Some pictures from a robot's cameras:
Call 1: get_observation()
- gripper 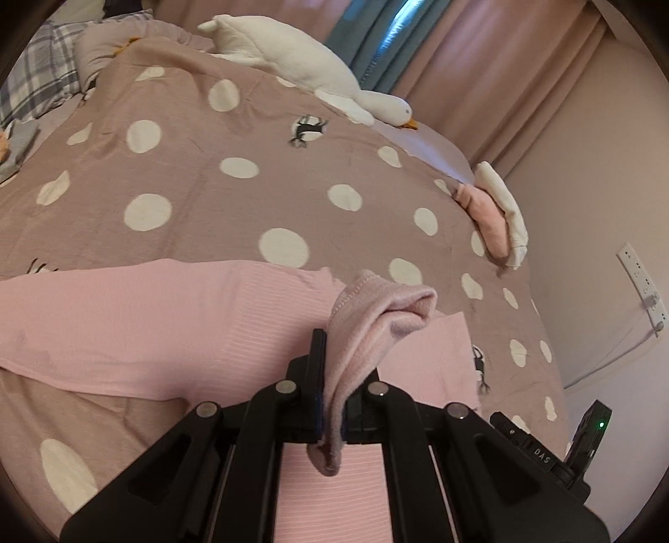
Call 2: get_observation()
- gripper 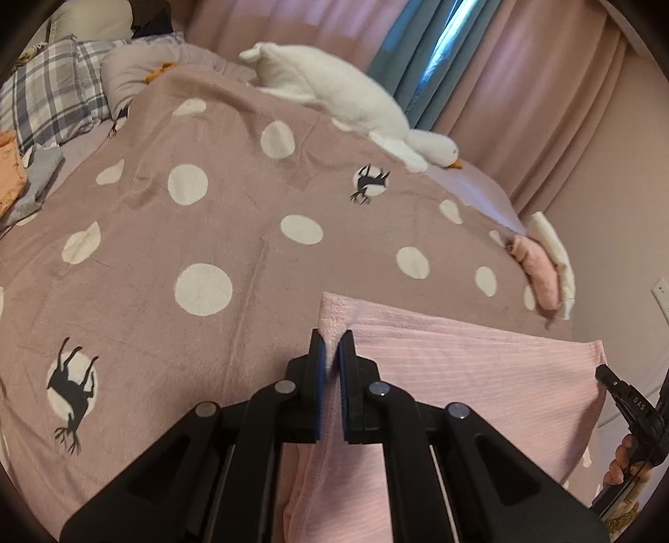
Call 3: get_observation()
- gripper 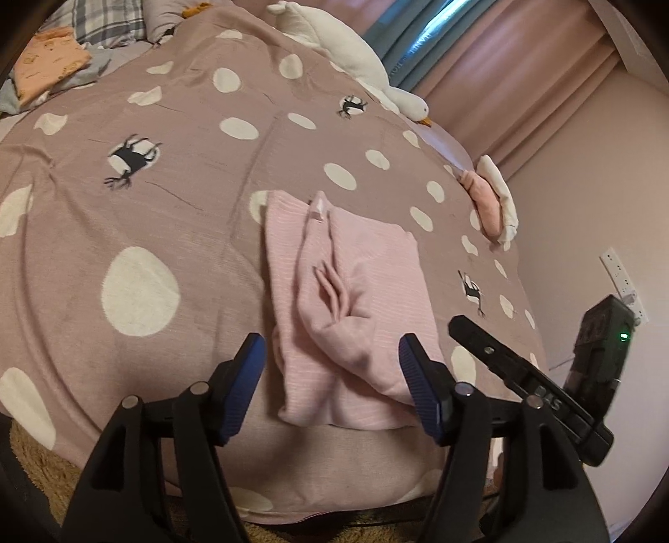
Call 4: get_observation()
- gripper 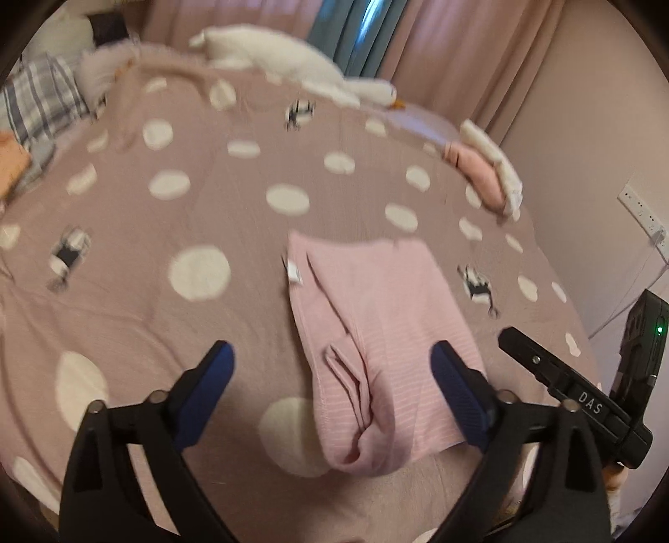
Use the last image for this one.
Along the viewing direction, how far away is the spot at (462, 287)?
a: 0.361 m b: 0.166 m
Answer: a
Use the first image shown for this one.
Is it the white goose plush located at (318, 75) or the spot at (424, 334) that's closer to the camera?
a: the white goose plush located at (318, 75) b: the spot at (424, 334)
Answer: b
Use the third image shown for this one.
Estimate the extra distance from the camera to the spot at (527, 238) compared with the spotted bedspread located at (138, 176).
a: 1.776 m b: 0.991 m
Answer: b
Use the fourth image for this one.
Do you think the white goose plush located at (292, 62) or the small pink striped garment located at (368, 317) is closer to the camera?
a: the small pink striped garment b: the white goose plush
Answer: a
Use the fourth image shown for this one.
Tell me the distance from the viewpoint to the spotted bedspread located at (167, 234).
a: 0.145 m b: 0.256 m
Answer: b
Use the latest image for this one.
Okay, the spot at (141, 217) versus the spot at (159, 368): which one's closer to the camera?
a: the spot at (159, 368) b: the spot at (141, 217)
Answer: a
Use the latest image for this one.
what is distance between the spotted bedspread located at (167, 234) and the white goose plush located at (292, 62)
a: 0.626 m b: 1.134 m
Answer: a
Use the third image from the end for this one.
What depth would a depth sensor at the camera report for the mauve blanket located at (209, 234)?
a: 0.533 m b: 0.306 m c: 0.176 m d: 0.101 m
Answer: b
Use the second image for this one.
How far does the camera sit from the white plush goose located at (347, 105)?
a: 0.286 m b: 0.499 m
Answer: b
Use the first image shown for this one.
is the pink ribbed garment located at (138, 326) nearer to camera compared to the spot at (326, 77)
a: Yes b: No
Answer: a
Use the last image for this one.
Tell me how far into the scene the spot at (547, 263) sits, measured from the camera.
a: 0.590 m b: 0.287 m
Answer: a
